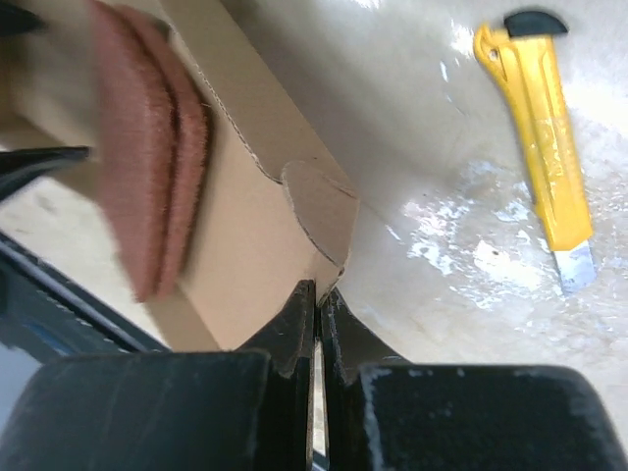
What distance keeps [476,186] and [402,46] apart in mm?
89

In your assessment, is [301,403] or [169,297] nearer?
[301,403]

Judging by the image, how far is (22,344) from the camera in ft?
1.54

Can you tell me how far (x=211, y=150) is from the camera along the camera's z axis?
0.18 metres

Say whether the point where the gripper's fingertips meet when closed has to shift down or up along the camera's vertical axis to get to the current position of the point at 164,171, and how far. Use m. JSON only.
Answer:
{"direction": "up", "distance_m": 0.051}

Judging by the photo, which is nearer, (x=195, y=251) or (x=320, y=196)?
(x=320, y=196)

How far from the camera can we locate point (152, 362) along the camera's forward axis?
34 mm

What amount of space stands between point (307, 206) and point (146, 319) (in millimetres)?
324

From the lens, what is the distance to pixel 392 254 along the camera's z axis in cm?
25.8

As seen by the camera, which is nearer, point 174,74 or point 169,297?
point 174,74

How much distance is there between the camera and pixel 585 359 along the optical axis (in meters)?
0.24

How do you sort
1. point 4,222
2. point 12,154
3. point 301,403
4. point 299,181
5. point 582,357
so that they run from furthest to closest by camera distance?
point 4,222
point 582,357
point 12,154
point 299,181
point 301,403

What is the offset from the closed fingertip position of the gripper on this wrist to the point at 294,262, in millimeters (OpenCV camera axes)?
(-9, -10, 6)

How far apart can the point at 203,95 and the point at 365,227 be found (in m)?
0.13

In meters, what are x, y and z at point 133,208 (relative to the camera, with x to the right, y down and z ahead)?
(-0.101, -0.018, 0.207)

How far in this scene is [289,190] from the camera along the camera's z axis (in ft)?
0.36

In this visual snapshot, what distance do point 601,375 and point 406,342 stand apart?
4.73 inches

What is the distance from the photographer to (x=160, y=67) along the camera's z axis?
17.2 cm

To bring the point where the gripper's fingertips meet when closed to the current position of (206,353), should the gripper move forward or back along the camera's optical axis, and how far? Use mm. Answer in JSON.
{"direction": "back", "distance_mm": 114}

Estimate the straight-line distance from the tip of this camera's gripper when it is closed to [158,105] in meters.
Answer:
0.10

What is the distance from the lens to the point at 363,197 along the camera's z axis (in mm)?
251

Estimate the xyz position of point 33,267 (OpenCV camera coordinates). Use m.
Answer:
(-0.314, 0.028, 0.416)

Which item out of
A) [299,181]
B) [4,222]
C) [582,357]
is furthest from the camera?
[4,222]

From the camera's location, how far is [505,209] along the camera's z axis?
222mm

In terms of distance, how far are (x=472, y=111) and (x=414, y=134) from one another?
33 mm

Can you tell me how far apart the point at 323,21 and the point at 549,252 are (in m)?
0.19

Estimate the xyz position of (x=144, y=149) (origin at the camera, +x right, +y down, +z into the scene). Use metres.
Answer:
(-0.081, -0.042, 0.176)
